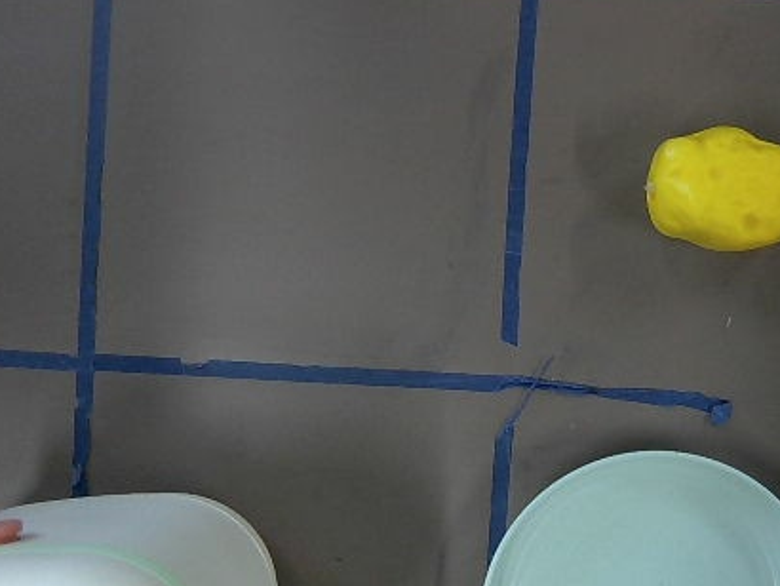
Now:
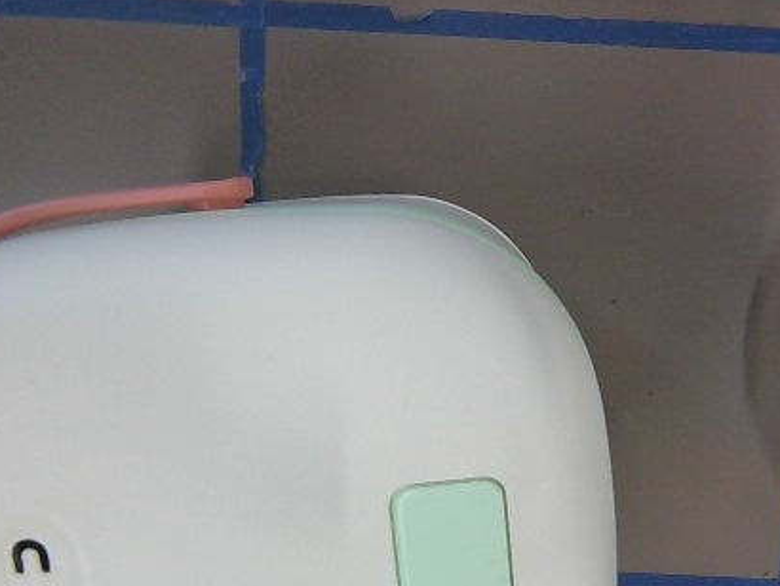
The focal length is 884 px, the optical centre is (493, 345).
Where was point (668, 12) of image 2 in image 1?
[370, 362]
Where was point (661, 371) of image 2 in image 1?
out of view
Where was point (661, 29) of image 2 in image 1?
[366, 373]
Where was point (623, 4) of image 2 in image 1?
[339, 357]
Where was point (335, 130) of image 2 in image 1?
[140, 440]
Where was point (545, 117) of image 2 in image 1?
[286, 431]
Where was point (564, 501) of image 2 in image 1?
out of view
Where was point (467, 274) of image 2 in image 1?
out of view
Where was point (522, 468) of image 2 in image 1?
out of view
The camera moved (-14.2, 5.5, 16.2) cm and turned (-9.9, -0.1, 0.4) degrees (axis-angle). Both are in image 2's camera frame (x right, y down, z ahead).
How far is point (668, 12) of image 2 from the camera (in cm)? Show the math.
Same point in image 1: (370, 362)
Lens distortion: small
With the camera's turn undone = (370, 362) rotated by (9.9, 0.1, -0.4) degrees = (370, 209)
Shift in x = 370 - 668 = -298 px
Pixels from centre = 370 - 493 = -123 px
Depth = (focal length * move right - pixels from centre * move ahead) / shift = (884 * (-14.2) - (-123) * 16.2) / (-298) = (-12552.8 - (-1992.6)) / (-298) = -10560.2 / (-298) = 35.4 cm
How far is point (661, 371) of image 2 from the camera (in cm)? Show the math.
Same point in image 1: out of view, so can't triangulate
Depth ~ 38.6 cm
